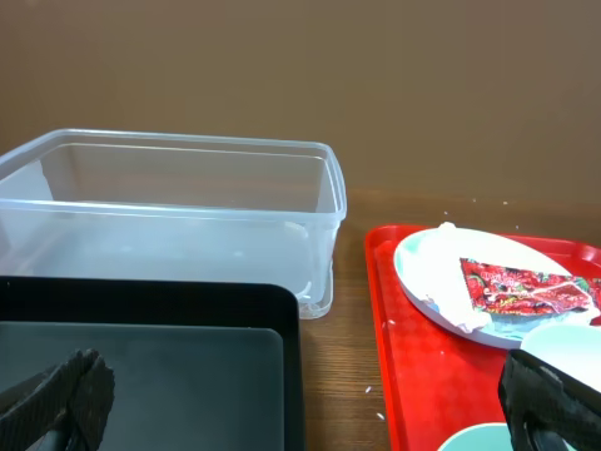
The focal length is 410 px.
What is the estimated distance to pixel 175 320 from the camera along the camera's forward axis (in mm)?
340

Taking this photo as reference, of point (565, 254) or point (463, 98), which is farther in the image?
point (463, 98)

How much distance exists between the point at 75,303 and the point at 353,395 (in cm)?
23.1

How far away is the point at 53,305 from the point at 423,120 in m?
0.50

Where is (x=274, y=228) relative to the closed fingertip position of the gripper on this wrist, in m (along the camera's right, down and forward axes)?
(-0.020, -0.032, 0.226)

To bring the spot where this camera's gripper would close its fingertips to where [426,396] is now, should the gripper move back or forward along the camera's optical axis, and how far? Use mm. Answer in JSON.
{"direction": "forward", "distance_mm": 199}

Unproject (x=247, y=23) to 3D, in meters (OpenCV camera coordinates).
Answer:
(-0.068, -0.261, 0.523)

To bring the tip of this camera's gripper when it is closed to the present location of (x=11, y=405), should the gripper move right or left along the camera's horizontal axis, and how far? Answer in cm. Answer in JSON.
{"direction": "left", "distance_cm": 4.8}

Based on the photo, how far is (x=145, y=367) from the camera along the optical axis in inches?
11.82

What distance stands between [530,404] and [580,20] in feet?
2.01

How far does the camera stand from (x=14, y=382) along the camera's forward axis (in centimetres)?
28.2

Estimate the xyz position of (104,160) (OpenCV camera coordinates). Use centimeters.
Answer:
(-22.7, -7.5, 47.3)

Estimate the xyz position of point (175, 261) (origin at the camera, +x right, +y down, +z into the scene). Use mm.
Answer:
(-107, 31, 352)

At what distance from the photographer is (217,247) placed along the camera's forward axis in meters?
0.34

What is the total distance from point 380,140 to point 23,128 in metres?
0.52

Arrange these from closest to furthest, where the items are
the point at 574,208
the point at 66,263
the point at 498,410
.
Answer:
the point at 498,410 < the point at 66,263 < the point at 574,208

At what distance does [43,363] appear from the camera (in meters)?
0.30

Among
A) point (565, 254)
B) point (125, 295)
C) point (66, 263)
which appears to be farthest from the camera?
point (565, 254)

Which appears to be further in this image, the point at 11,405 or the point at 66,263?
the point at 66,263

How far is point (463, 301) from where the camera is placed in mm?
337

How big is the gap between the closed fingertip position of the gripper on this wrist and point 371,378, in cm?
23.6

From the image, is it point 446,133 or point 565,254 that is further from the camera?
point 446,133

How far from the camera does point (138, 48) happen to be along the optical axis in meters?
0.54

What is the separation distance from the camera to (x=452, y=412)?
0.931 feet

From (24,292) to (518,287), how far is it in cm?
41.2

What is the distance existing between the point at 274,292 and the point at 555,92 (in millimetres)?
499

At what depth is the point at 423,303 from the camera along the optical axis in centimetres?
35.7
